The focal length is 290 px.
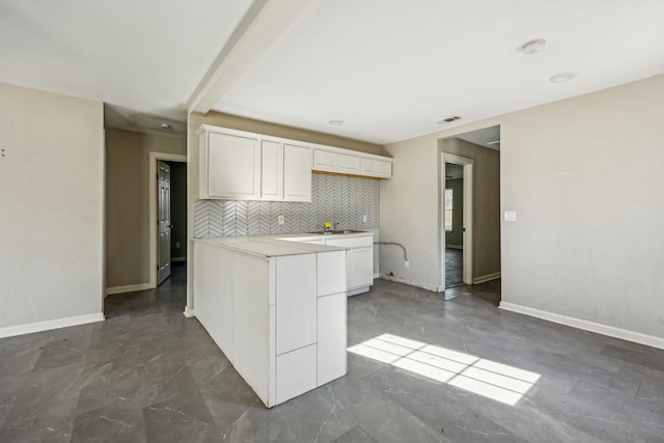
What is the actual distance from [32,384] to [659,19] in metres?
4.79

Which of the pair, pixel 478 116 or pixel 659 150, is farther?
pixel 478 116

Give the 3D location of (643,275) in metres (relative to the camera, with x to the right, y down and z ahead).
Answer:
(2.88, 0.50, 2.70)

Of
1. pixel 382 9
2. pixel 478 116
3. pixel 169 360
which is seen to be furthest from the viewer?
pixel 478 116

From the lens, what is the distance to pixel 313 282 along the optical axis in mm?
1959

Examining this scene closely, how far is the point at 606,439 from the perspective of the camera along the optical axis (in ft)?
5.00

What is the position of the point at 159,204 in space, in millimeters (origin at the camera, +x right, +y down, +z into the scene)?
(-2746, -264, 4641)

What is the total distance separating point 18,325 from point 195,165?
2.29 meters

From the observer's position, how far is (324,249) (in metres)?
2.05

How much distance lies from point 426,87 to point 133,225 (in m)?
4.46

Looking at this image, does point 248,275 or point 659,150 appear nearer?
point 248,275

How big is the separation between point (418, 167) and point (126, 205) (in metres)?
4.54

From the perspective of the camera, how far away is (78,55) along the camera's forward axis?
2.30 meters

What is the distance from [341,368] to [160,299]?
309 cm

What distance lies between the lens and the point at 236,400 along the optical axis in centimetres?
183

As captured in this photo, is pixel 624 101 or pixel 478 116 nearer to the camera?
pixel 624 101

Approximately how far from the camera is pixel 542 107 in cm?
333

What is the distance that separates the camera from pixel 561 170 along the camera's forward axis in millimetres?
3191

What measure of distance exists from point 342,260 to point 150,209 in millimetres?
3794

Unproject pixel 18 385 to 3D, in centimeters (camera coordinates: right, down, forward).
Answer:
(-214, 112, 199)

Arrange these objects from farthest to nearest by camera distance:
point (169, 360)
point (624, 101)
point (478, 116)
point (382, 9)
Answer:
1. point (478, 116)
2. point (624, 101)
3. point (169, 360)
4. point (382, 9)

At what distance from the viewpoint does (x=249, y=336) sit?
200 cm

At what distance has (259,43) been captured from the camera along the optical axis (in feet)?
6.48
